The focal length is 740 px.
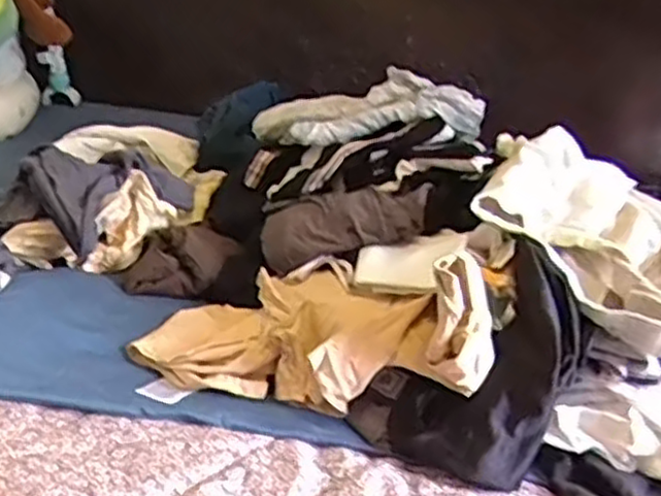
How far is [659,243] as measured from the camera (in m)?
0.841

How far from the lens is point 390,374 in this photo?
2.650ft

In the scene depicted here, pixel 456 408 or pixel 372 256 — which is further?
pixel 372 256

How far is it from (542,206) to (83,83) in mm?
1488

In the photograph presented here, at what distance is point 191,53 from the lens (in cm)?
178.9

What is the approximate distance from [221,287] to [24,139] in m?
0.861

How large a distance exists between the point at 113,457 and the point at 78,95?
124.4 cm

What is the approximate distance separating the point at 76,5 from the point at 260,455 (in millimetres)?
1487

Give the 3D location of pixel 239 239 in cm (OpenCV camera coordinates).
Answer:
(-12.0, -1.1, 96.2)

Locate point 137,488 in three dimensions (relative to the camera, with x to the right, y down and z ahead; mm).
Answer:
(-173, 215, 654)

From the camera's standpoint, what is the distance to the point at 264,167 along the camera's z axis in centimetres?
104.2

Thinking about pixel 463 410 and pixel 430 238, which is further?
pixel 430 238

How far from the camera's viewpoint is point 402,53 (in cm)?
166.8

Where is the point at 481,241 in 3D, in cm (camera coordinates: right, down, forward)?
(16.2, -0.8, 83.9)

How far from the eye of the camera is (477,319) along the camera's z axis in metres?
0.717

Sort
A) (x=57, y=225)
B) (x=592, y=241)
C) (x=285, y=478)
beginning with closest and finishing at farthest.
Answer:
1. (x=285, y=478)
2. (x=592, y=241)
3. (x=57, y=225)

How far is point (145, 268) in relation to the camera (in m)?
0.907

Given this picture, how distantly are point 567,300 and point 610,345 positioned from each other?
84mm

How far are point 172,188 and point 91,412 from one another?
1.273 ft

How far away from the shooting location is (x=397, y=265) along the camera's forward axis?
32.74 inches

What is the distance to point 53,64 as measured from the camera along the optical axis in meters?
1.653

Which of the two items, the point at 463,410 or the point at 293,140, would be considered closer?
the point at 463,410

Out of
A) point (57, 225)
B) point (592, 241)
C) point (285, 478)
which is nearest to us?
point (285, 478)
